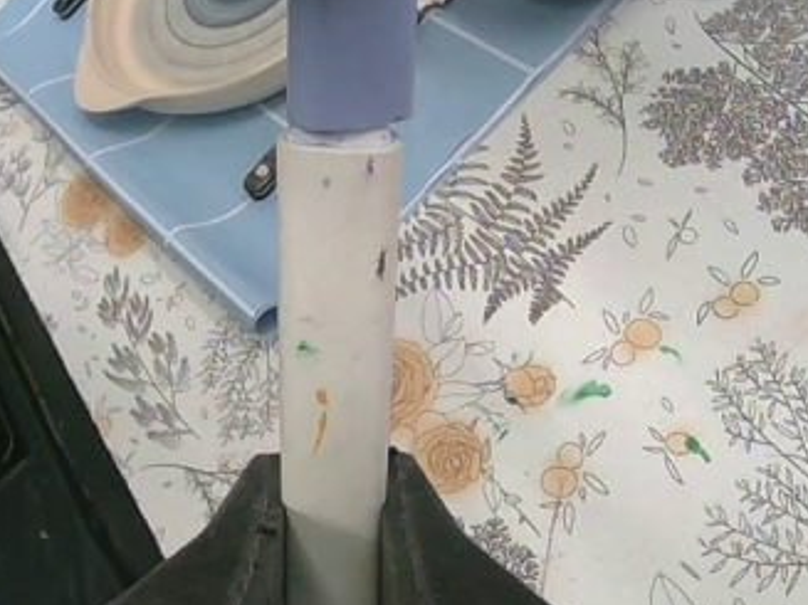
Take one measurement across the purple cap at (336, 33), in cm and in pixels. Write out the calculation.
True size ≈ 1.2 cm
Edge pixels: (287, 32), (413, 36)
Size in pixels = √((413 - 287)² + (36 - 32)²) = 126 px
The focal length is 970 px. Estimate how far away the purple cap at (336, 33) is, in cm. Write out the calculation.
Distance from the camera = focal length × true size / size in pixels = 970 × 1.2 / 126 = 9.2 cm
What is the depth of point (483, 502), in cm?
34.5
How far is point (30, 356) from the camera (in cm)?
47.8
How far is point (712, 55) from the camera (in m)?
0.381
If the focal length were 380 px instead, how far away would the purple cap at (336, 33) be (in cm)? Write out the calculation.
Distance from the camera = focal length × true size / size in pixels = 380 × 1.2 / 126 = 3.6 cm
